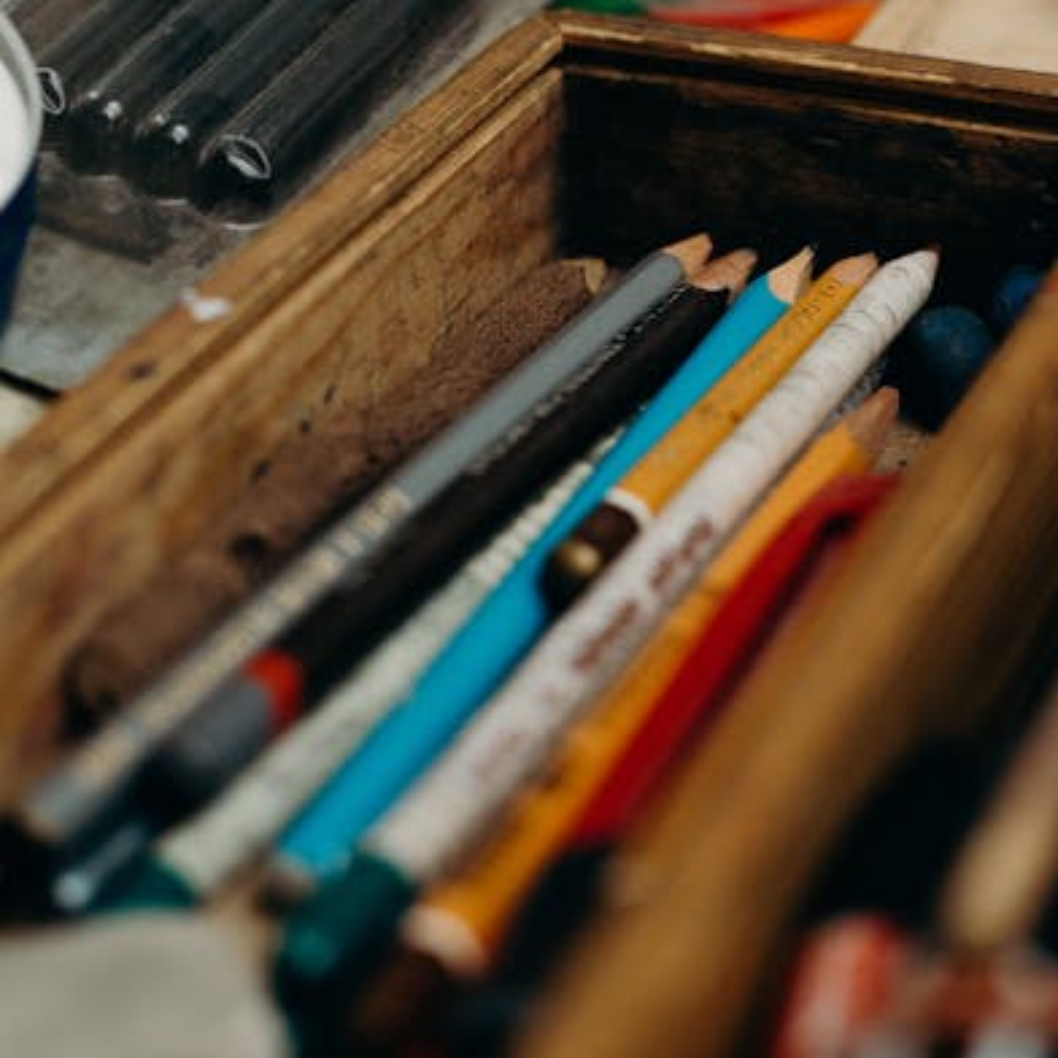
How broad is the blue colored pencil located at (503, 616)? Report lengths in millimeters.
8 mm
Tell me the width of the black pencil located at (452, 527) in the real world. Report lengths in millimeters.
9 mm
How far should the jaws open to grab the colored pencil located at (587, 651)? Report lengths in millimeters.
9 mm
